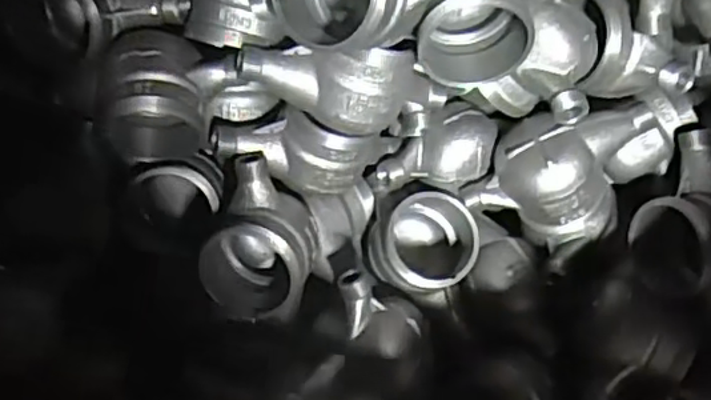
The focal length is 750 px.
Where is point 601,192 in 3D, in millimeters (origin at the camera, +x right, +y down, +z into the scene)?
(213, -6, 651)

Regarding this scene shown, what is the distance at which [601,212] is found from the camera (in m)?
0.672

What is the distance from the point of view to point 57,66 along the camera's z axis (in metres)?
0.624

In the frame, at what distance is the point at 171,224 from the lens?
2.388 ft

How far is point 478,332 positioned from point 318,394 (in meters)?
0.194

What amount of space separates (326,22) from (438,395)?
334mm

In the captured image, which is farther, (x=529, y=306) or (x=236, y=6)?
(x=529, y=306)

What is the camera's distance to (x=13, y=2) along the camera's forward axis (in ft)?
1.978

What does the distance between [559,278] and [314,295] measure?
0.717 ft

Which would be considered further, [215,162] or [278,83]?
[215,162]

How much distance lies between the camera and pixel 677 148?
64.5 cm

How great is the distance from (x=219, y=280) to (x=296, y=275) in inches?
2.60

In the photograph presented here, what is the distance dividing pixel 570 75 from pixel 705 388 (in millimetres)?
286

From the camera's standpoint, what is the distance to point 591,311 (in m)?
0.645

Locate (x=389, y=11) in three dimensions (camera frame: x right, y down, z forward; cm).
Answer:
(2.1, -11.7, 46.5)

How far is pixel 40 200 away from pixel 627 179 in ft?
1.646

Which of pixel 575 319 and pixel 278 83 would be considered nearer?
pixel 278 83

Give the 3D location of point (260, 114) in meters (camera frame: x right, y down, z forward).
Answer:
(-0.085, -0.076, 0.668)

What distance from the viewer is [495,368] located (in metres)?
0.674

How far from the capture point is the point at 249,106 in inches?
26.25

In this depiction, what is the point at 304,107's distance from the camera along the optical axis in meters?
0.596
